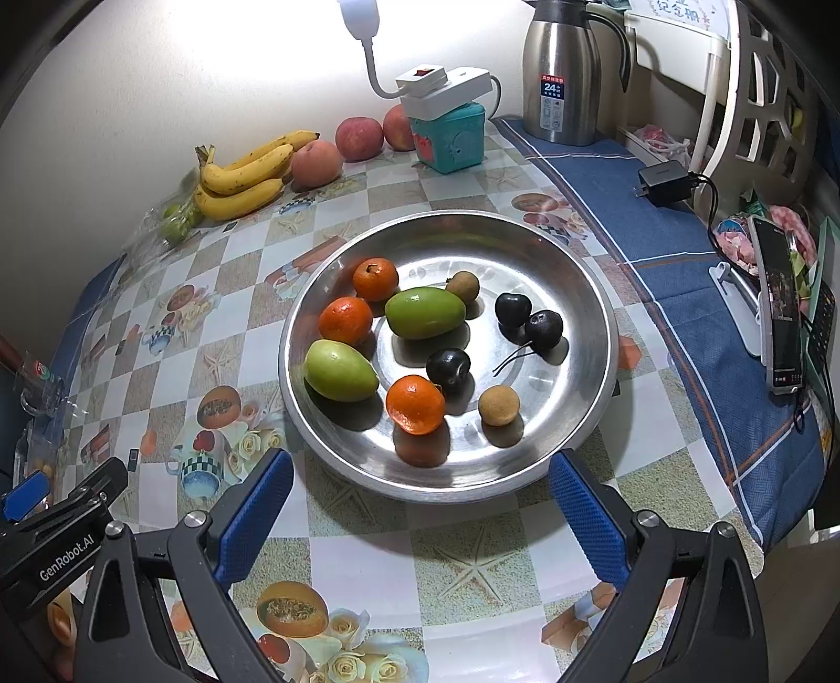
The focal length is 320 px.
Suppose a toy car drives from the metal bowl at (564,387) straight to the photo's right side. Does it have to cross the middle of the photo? no
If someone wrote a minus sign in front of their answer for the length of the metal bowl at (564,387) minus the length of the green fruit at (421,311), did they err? yes
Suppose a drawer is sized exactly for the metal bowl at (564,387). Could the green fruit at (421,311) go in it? yes
